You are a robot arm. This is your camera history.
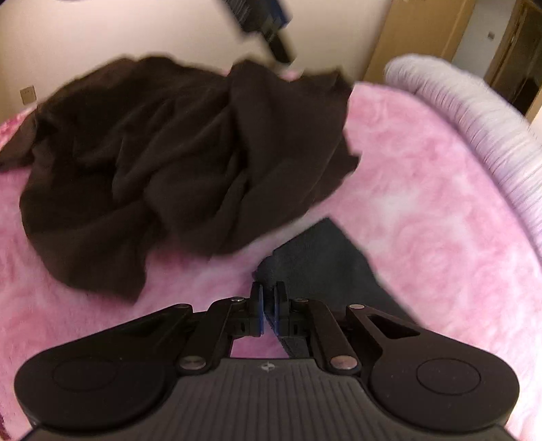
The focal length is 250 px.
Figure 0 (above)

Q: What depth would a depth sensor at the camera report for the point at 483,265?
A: 8.8 inches
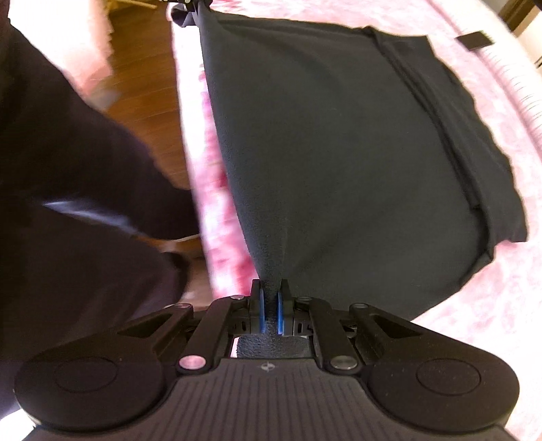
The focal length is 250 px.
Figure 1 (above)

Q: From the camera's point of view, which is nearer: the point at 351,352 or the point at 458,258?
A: the point at 351,352
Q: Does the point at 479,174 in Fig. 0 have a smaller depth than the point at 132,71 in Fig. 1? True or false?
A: true
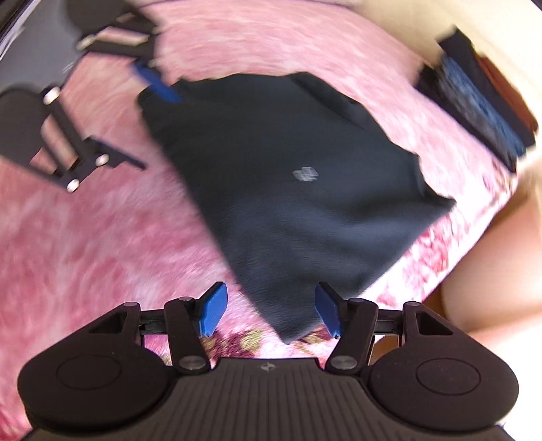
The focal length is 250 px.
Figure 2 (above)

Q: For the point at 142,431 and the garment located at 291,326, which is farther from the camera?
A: the garment located at 291,326
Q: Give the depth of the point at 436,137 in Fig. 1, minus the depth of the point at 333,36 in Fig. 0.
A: -25.5 inches
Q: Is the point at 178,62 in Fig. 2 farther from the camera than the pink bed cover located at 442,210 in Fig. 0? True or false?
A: true
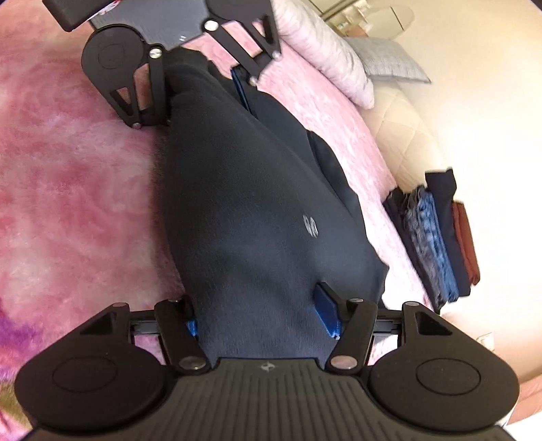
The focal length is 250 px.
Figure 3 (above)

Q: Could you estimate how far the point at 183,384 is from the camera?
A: 1.8 inches
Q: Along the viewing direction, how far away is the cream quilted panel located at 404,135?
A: 36.8 inches
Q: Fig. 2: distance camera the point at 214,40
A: 14.2 inches
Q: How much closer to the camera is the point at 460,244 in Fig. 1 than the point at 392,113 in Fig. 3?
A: 28.6 inches
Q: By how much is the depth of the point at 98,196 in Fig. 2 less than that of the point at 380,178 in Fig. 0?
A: 3.1 inches
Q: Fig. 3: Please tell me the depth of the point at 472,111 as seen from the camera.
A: 34.6 inches
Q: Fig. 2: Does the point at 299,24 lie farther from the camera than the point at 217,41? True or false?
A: true
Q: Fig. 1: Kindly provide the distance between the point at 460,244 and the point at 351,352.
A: 11.8 inches
